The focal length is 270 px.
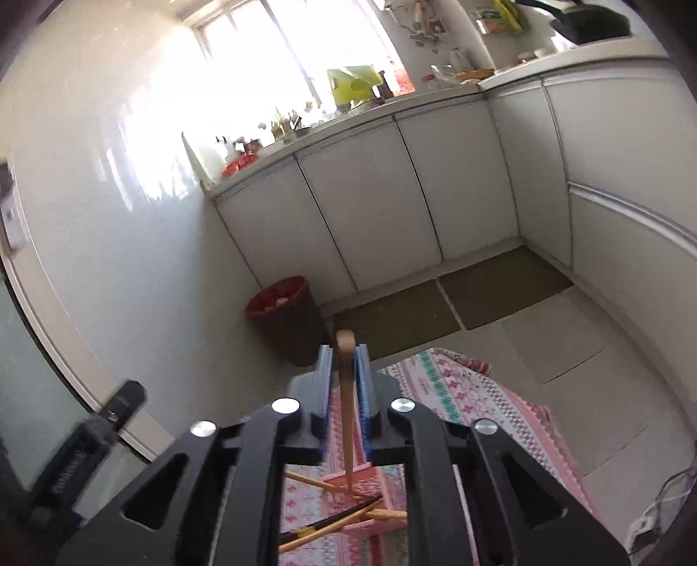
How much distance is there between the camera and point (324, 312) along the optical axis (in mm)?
1268

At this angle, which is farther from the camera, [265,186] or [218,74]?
[218,74]

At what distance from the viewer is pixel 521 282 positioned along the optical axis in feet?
2.954

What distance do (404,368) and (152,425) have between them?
504mm

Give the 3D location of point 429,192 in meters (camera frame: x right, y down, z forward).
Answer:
(0.337, -0.378, 0.974)

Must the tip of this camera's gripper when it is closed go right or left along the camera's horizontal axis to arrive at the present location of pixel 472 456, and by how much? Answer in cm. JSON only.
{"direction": "right", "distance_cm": 3.3}

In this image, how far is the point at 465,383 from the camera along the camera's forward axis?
40.9 cm

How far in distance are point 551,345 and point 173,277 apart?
116.1cm

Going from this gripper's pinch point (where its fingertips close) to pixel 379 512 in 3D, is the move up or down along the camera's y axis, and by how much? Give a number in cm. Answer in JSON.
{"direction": "down", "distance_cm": 19.7}

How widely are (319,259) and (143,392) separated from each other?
1.021 meters

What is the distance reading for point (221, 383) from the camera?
740 mm

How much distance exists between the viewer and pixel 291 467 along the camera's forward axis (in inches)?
15.22

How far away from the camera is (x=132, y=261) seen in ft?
1.793

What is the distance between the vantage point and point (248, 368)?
0.906 m

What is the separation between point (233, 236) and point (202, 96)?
92.9 cm

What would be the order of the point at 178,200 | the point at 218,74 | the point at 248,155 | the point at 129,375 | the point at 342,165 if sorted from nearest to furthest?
the point at 129,375
the point at 178,200
the point at 342,165
the point at 248,155
the point at 218,74

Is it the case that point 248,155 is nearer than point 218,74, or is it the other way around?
point 248,155

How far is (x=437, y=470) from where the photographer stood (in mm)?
47

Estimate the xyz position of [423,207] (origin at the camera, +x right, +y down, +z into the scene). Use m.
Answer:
(0.318, -0.322, 1.006)

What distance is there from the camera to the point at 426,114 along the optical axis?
0.825m

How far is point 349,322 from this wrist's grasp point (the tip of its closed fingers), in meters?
1.059

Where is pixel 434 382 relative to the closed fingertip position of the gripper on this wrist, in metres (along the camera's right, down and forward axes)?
(0.159, 0.130, 0.303)

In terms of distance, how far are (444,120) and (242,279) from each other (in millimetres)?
1043

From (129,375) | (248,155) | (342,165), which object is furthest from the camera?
(248,155)

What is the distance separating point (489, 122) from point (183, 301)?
4.208 ft

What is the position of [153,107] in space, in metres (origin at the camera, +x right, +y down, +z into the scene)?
(-0.769, -0.731, 0.685)

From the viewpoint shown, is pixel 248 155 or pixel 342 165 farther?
pixel 248 155
